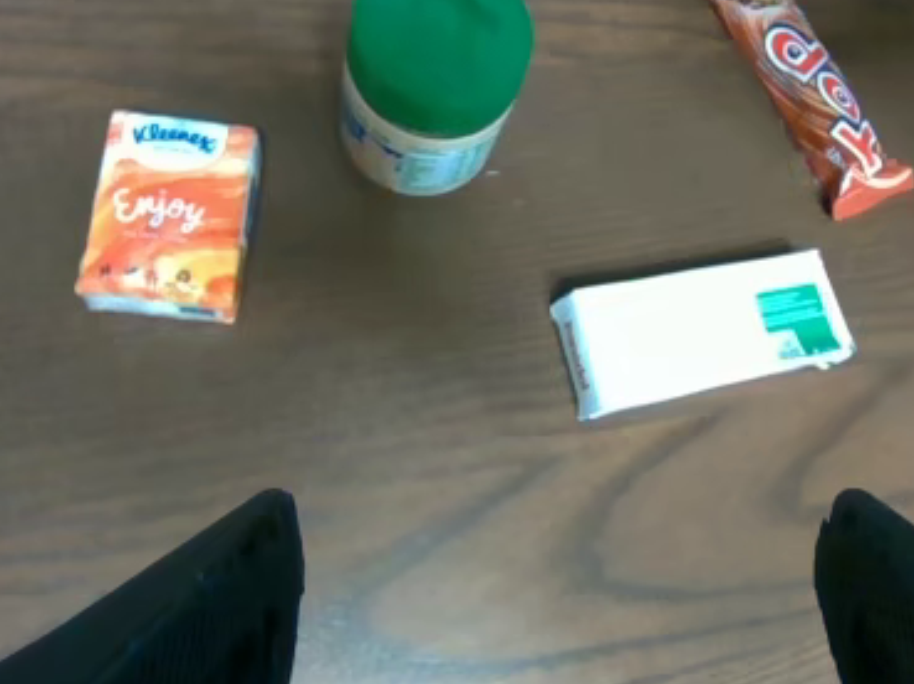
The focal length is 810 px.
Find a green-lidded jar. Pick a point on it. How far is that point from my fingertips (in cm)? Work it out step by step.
Where the fingertips would meet: at (548, 534), depth ≈ 9.5 cm
Green-lidded jar: at (442, 23), depth ≈ 28.7 cm
Ahead = object depth − fingertip depth = 28.7 − 9.5 = 19.2 cm
Right of the fingertips ≈ -4.0 cm
Down from the fingertips ≈ -11.4 cm
Total distance = √(ahead² + right² + down²) = √(19.2² + (-4.0)² + (-11.4)²) = 22.7 cm
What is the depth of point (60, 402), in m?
0.286
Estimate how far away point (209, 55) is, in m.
0.345
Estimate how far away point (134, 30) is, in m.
0.340
